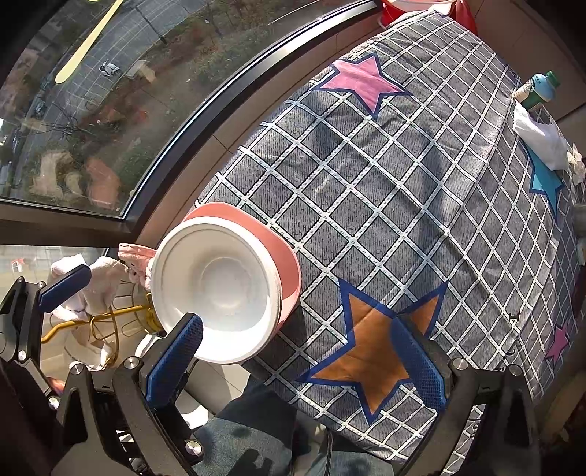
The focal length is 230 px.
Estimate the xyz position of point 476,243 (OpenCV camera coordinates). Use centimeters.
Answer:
(21.3, -0.7, 20.1)

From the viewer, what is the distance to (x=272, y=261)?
0.539 ft

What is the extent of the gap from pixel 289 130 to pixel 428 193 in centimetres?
16.7

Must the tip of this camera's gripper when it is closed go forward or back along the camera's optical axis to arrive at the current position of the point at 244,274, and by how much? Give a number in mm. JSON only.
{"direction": "forward", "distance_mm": 81}

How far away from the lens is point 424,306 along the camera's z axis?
20.8 cm

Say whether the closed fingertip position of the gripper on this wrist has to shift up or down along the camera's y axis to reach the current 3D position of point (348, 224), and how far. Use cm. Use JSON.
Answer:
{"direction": "up", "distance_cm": 6.2}

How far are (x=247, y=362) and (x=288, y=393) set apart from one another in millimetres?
59

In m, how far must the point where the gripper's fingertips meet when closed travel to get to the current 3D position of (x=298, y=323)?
0.100

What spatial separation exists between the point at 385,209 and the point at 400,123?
0.360 ft

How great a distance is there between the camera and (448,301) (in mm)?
206

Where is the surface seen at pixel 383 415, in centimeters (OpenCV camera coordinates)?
(11.0, 20.4, 20.8)

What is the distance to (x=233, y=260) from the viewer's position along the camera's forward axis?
209mm

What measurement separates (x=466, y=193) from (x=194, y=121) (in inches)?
31.36

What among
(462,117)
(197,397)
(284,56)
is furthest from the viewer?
(197,397)

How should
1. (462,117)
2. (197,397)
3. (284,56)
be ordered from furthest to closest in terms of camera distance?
(197,397), (284,56), (462,117)

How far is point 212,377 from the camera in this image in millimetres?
849

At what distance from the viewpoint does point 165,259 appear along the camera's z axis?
181mm

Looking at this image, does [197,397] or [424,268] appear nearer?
[424,268]

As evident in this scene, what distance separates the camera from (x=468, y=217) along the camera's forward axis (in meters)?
0.201

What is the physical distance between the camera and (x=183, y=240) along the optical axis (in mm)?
181

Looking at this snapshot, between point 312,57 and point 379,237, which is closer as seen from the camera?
point 379,237

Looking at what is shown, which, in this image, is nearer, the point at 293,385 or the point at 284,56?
the point at 293,385

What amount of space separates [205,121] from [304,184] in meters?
0.635

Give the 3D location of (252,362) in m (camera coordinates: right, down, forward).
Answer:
(-0.046, 0.122, 0.222)

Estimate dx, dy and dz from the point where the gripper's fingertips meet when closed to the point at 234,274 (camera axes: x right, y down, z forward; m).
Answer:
(-0.059, -0.013, 0.083)

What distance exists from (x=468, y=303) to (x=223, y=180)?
315 mm

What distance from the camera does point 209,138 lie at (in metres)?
0.675
